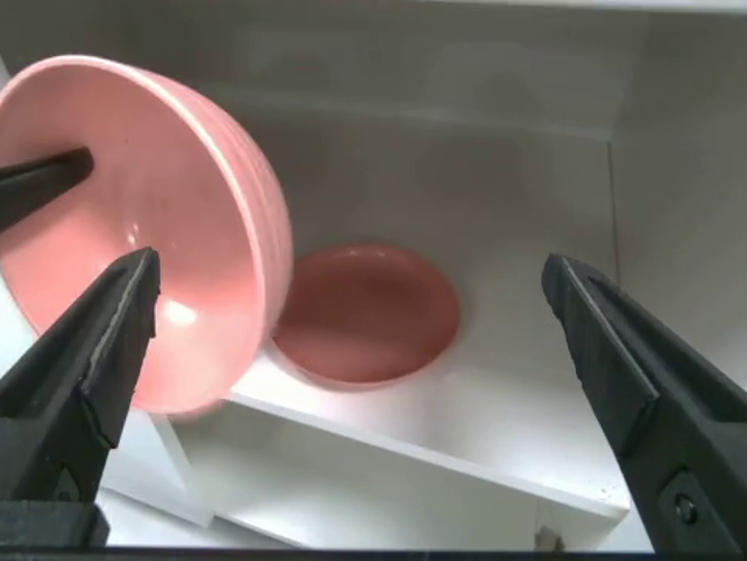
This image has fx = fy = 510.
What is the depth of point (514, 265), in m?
0.505
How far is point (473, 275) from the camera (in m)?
0.500
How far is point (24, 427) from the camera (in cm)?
7.4
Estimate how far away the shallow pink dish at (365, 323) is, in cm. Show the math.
Physical size ≈ 12.9 cm
Endpoints: (365, 243), (365, 390)
Size in the image = 390 - 243 = 147 px
Depth = focal length · physical size / size in the image = 510 · 12.9 / 147 = 44.8 cm
